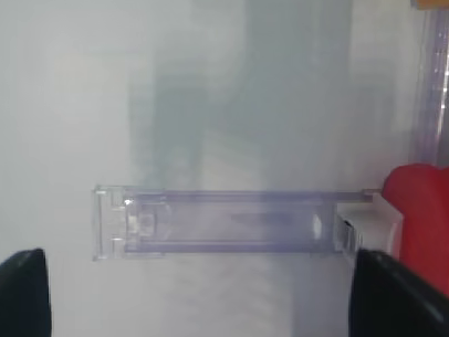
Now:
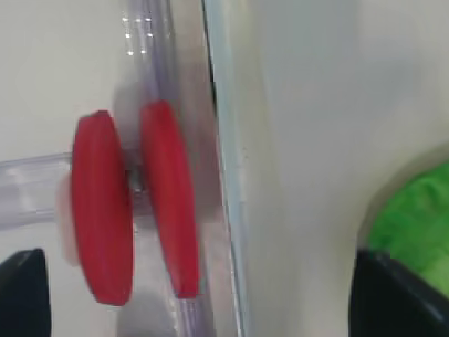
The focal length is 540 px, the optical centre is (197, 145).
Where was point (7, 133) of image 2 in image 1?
[285, 164]
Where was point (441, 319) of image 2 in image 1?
on the gripper
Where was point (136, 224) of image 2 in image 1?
hidden
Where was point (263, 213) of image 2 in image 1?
out of view
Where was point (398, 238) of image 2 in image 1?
out of view
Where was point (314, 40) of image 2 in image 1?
out of view
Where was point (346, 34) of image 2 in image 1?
out of view
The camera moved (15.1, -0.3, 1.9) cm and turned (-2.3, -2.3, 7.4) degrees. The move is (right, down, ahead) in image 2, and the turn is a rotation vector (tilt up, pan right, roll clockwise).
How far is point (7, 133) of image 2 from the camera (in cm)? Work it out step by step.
Same point in image 1: (285, 164)
Lens distortion: small
Without the rotation = (285, 164) rotated by (2.3, 2.3, -7.4) degrees = (308, 129)
Shift in x = 308 - 7 = 301 px
Pixels from centre = 308 - 197 = 111 px
Depth = (focal length * move right - pixels from centre * move ahead) / shift = (540 * 15.1 - 111 * 1.9) / 301 = (8154 - 210.9) / 301 = 7943.1 / 301 = 26.4 cm
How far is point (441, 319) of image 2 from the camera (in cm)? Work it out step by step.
Same point in image 1: it moves with the camera, so can't triangulate
Estimated depth: about 8.7 cm
